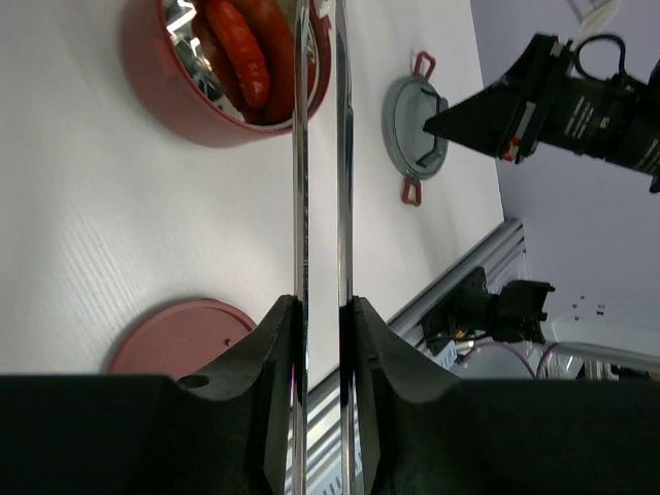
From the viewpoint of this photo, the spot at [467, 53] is 67.7 cm away.
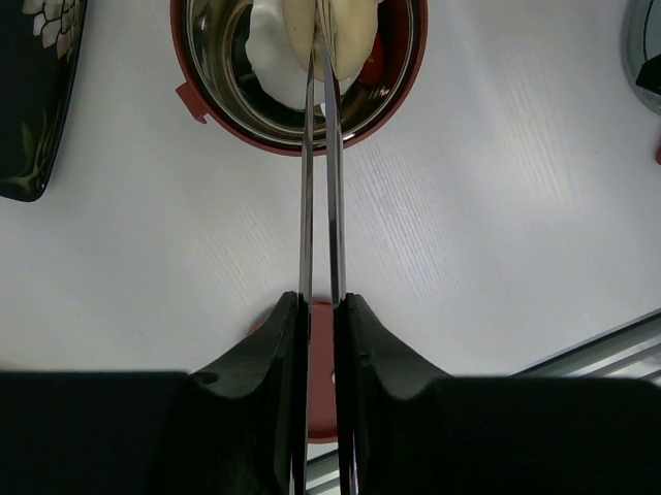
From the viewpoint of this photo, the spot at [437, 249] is 35.9 cm away.
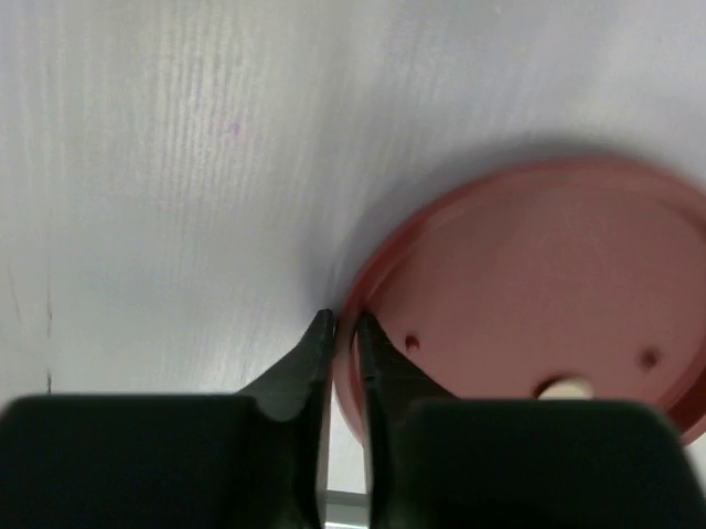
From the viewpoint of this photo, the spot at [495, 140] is 12.5 cm away.
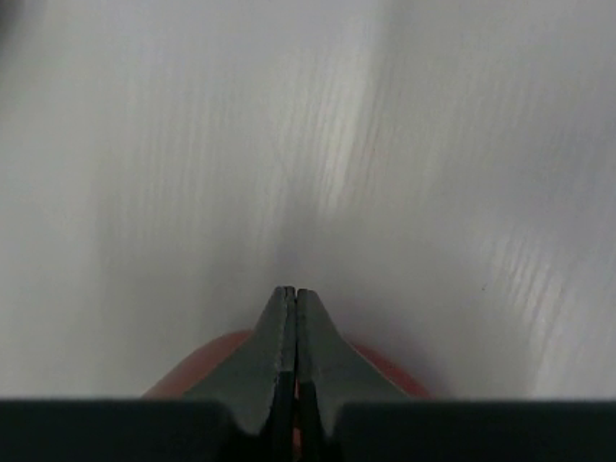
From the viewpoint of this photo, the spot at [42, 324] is 30.0 cm away.
